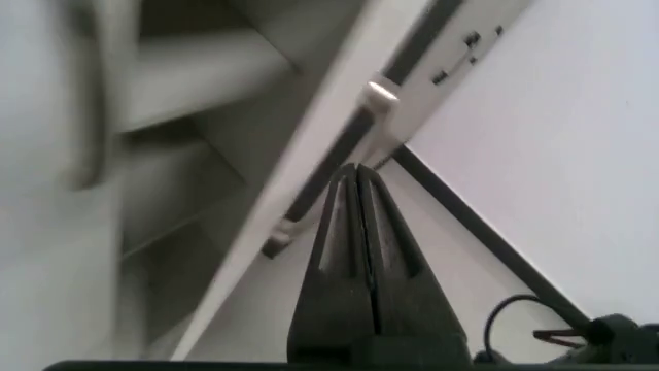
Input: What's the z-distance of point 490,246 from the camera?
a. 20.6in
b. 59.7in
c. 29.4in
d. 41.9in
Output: d. 41.9in
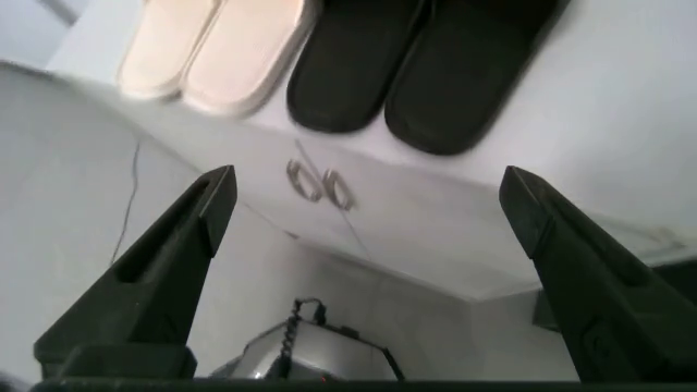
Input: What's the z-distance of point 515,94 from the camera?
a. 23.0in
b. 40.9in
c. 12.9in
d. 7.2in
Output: c. 12.9in
